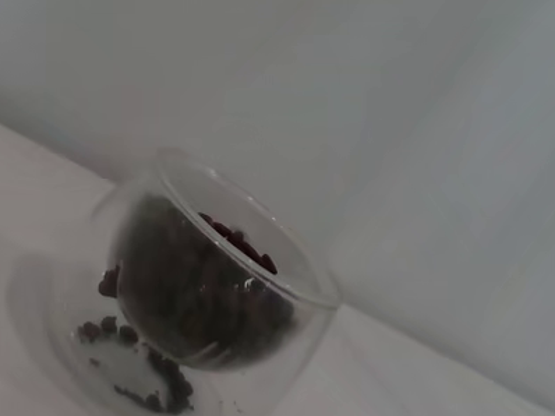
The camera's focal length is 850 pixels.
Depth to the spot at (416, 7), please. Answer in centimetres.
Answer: 52.5
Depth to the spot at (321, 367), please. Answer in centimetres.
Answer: 48.5
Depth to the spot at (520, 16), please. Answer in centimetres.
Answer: 56.6
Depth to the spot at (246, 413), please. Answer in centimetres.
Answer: 34.6
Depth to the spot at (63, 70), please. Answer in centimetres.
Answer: 46.0
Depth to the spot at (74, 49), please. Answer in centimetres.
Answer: 45.5
